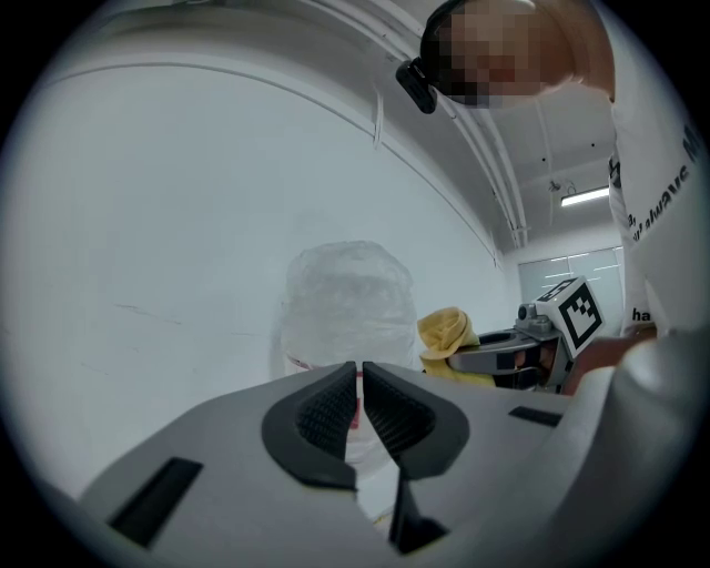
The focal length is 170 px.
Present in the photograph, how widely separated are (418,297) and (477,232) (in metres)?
1.455

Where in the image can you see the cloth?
(446,331)

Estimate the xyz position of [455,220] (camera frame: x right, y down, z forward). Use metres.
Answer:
(0.800, -0.491, 1.188)

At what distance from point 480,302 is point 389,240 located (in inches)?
50.96

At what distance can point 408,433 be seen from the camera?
0.063m

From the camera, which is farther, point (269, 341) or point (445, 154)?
point (445, 154)

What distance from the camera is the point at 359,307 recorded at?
0.715ft

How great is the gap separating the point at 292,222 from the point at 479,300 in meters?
1.645

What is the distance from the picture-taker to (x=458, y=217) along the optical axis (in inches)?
49.22

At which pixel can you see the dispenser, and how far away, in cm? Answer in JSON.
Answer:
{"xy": [350, 316], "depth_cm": 21.6}

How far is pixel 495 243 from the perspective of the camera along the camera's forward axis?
2.223m

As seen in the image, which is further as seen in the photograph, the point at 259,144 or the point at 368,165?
the point at 368,165

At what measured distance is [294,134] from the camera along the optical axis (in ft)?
1.527

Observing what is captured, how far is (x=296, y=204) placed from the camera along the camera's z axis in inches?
18.08

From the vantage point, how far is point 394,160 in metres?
0.790

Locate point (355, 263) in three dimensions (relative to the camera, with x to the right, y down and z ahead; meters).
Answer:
(0.000, -0.025, 0.234)

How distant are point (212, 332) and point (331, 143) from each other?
0.750m

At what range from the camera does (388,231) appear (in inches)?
26.72

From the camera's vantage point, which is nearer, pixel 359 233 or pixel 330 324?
pixel 330 324
